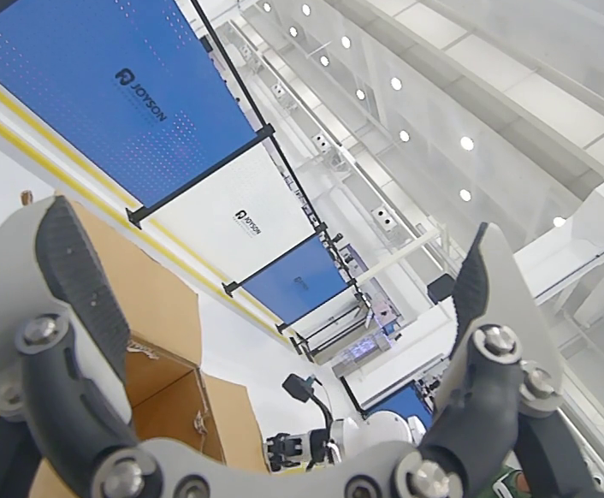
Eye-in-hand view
Q1. Estimate the distance that separates the point at x=249, y=264 and the box seen at x=168, y=353.
A1. about 3.36 meters

Q2. Would you say the point at x=59, y=1 or the box seen at x=168, y=353 is farther from the camera?
A2. the point at x=59, y=1

Q3. What's the spatial distance between the point at x=109, y=276 and the point at x=169, y=66?
A3. about 2.02 meters

Q4. Please tell me the depth of the point at x=568, y=70 as seen from the camera.
A4. about 4.41 meters

Q5. Identify the one closer to the camera: the point at x=169, y=66 or the point at x=249, y=264.
A5. the point at x=169, y=66

